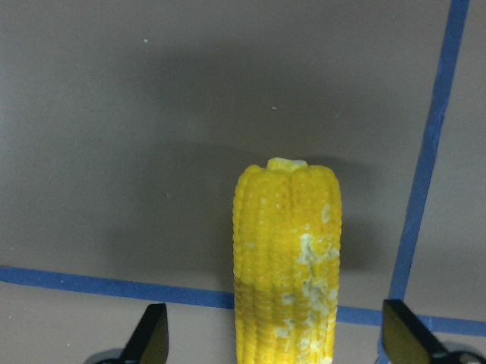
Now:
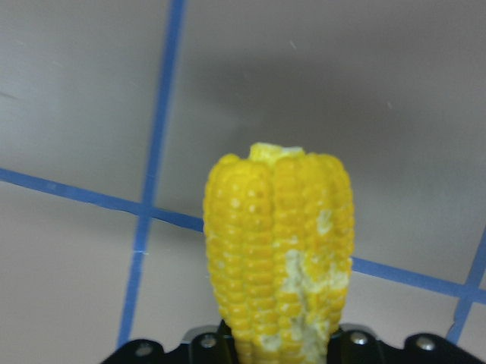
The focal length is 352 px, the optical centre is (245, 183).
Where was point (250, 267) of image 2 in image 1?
moved
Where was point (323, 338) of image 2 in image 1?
moved
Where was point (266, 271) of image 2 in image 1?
moved
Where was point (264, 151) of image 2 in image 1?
moved
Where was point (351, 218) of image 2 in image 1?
moved
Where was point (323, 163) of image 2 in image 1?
moved
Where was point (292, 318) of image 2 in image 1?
moved
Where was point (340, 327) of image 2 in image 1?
on the gripper
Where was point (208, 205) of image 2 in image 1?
moved
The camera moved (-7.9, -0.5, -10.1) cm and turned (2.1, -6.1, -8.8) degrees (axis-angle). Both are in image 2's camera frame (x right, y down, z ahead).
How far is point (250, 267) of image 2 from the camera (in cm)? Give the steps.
Match in image 1: it moved, so can't triangulate
Depth by eye ≈ 11.1 cm
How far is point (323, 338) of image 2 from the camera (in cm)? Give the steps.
Match in image 1: it moved, so can't triangulate
Depth by eye ≈ 11.6 cm
